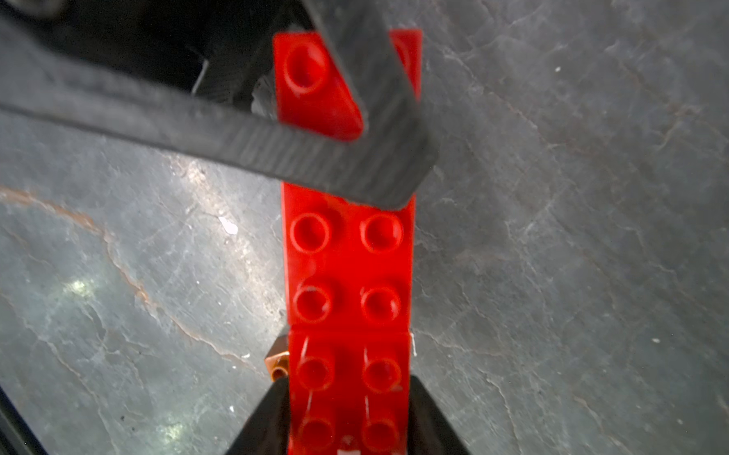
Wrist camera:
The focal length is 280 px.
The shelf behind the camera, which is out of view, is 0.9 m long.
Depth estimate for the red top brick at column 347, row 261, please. roughly 66 millimetres
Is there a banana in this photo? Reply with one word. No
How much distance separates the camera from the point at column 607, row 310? roughly 148 millimetres
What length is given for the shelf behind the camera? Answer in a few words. 0.9 m
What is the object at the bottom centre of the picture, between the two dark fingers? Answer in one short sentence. It is a red toy building brick with round studs.
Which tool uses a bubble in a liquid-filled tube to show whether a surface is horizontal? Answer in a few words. A spirit level
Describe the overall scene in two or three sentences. Red toy building bricks with round studs form a column down the middle of the view, above a grey, veined, stone-like surface. A blurry dark grey part of the gripper crosses in front of them near the top, and dark gripper fingers show at the bottom. A small orange-brown object peeks out beside the bricks.
